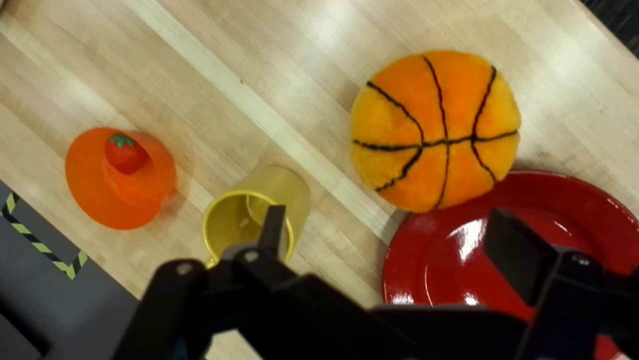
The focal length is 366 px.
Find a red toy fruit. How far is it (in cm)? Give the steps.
Position in the image: (127, 155)
Endpoints: (112, 167), (136, 141)
Span in the image = √((136 − 112)² + (167 − 141)²) = 35 px
Real span ≈ 4.0 cm
Depth = focal length × real span ÷ span in the image = 366 × 4.0 ÷ 35 = 41.8 cm
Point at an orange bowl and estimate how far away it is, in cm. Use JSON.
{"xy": [95, 185], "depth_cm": 43.1}
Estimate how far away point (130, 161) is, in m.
0.396
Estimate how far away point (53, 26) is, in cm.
41.2
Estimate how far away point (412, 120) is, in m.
0.282
